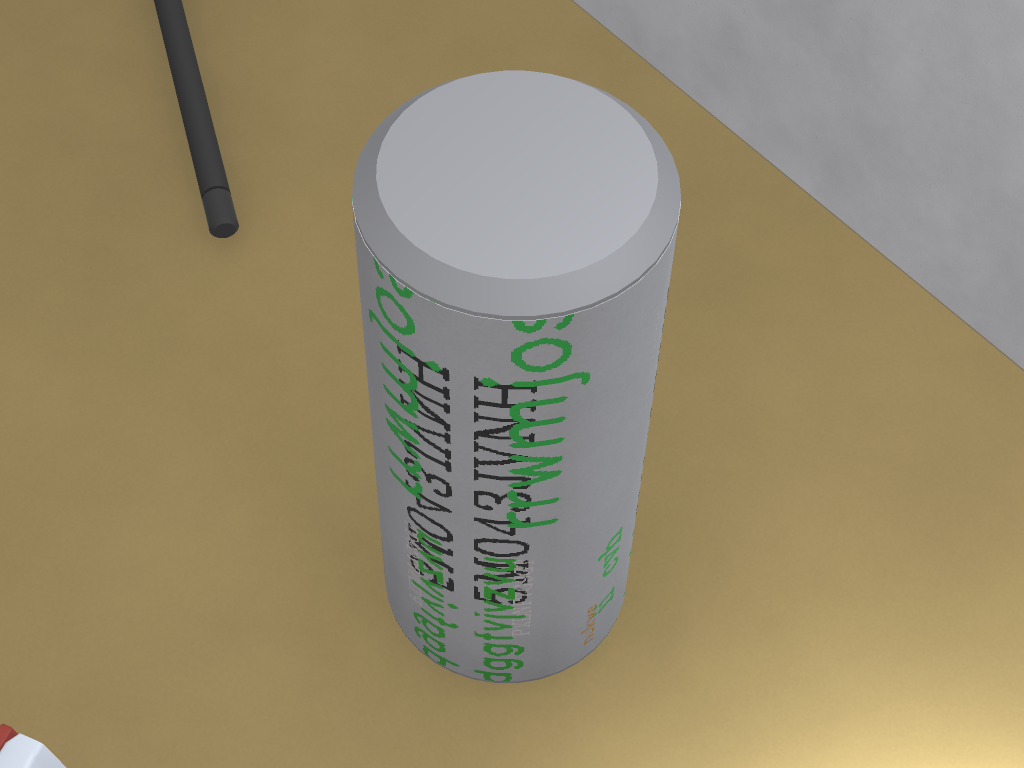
Operator: ok so the point at (395, 136) and the point at (999, 398), which one is further away from the camera in this shot
Robot: The point at (999, 398) is further away.
Operator: Compare the point at (331, 51) with the can seen at (511, 360): which one is closer to the camera?
Robot: The can seen at (511, 360) is closer.
Operator: Find the depth of the point at (329, 354). I need it in centimetres.
Robot: Estimated at 42.0 cm.
Operator: As seen in the photo, which lies farther from the camera: the point at (182, 99) or the point at (572, 587)?
Robot: It's the point at (182, 99).
Operator: depth of the point at (429, 617)
I need it in centimetres.
Robot: Close to 35.2 cm.
Operator: I need the actual distance from the can seen at (511, 360) to the point at (331, 51), not the on-screen one. I need it in centimetres.
Robot: That's roughly 23.3 cm.
